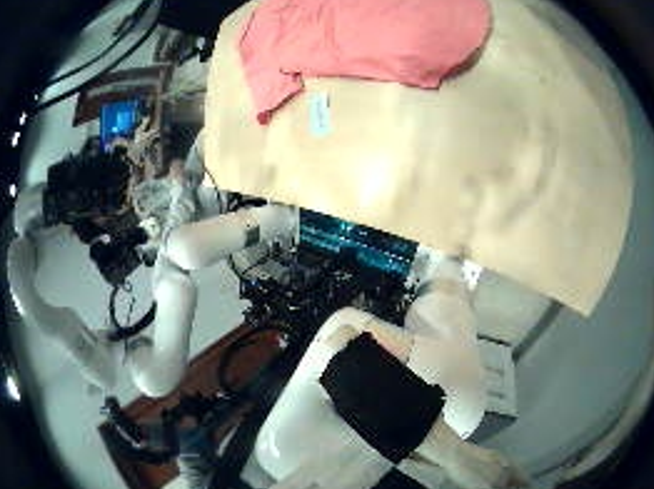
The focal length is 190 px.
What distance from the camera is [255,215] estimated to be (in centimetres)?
45.0

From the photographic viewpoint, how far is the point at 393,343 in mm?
135

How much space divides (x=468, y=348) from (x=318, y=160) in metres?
0.405

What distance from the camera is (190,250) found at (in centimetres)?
31.2

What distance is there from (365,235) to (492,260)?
27.0 centimetres

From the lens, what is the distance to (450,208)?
27.6 centimetres

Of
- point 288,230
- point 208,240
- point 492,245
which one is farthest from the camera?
point 288,230

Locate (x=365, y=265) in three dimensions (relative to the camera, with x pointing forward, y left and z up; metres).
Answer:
(0.462, -0.097, -0.052)

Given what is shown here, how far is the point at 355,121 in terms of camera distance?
319 millimetres

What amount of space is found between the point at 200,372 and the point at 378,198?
64.72 inches

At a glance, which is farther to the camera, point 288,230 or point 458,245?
point 288,230

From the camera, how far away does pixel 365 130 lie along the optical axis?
1.034 ft

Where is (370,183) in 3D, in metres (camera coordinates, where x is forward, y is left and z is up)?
(0.344, -0.081, 0.116)

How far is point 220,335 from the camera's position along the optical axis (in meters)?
1.399

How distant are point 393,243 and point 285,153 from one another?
0.329 m

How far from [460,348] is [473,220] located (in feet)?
0.733

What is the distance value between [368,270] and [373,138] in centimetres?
29.9

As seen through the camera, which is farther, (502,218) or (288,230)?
(288,230)

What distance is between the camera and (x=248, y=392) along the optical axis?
0.472 m

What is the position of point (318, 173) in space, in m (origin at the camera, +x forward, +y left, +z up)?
(0.400, 0.019, 0.155)

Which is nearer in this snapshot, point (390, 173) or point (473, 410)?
point (473, 410)

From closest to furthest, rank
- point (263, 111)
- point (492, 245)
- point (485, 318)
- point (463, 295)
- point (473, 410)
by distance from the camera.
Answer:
point (473, 410) < point (463, 295) < point (492, 245) < point (263, 111) < point (485, 318)

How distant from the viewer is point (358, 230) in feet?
1.461
